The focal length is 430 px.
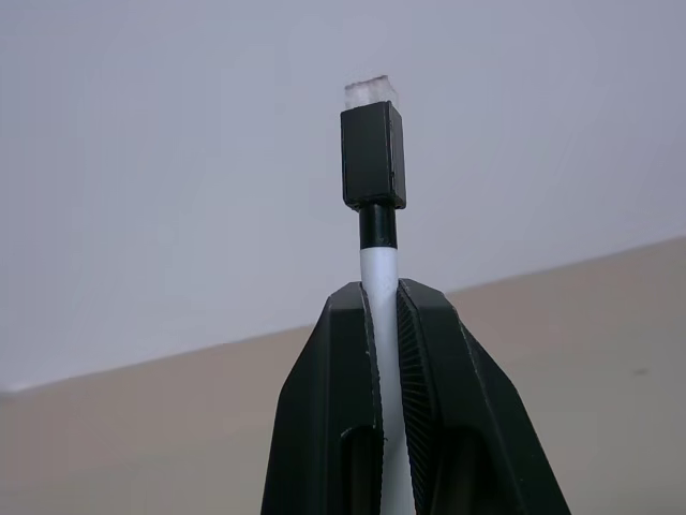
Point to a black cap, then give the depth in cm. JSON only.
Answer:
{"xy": [374, 214], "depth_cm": 10.1}

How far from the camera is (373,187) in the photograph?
3.99 inches

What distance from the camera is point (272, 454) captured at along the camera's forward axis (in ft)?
0.191

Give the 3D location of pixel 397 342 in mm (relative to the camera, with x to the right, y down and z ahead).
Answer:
(11, 18, 90)

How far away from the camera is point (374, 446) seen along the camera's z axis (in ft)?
0.197

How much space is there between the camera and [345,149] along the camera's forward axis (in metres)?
0.107

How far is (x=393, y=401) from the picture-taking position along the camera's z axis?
0.282 ft

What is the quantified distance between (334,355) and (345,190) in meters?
0.049

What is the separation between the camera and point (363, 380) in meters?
0.063

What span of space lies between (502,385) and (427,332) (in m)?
0.014

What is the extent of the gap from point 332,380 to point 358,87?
8.1 cm

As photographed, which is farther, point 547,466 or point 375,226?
point 375,226

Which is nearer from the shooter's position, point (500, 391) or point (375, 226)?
point (500, 391)

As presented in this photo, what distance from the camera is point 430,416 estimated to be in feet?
0.199

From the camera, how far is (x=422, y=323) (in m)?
0.072

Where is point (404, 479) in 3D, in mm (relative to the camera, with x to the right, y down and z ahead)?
(12, 42, 81)
